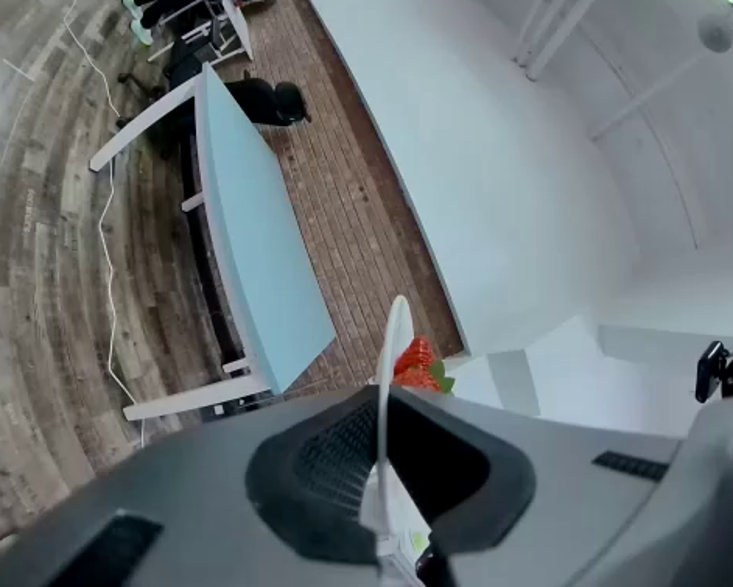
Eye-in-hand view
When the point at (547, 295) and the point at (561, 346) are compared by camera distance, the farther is the point at (547, 295).
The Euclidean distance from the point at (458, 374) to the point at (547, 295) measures 72.6 centimetres.
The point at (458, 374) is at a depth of 114.8 centimetres.
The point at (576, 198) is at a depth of 115.8 centimetres.
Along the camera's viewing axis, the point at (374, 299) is 135.1 centimetres out.
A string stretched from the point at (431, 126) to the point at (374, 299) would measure 110.9 centimetres.
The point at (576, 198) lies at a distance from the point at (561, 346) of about 102.2 centimetres.
